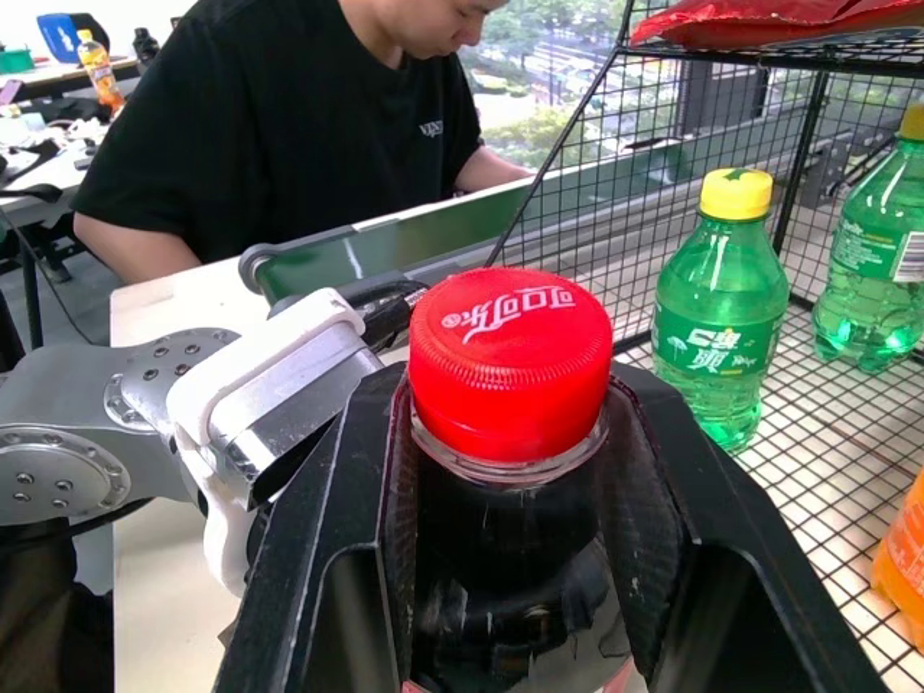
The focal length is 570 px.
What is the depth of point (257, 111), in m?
0.633
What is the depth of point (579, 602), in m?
0.086
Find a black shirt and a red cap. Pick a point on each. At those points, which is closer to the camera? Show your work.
Black shirt: pixel (264, 130), depth ≈ 64.7 cm
Red cap: pixel (511, 345), depth ≈ 7.0 cm
Comparison: 7.0 < 64.7
Closer to the camera: red cap
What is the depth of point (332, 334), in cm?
13.3
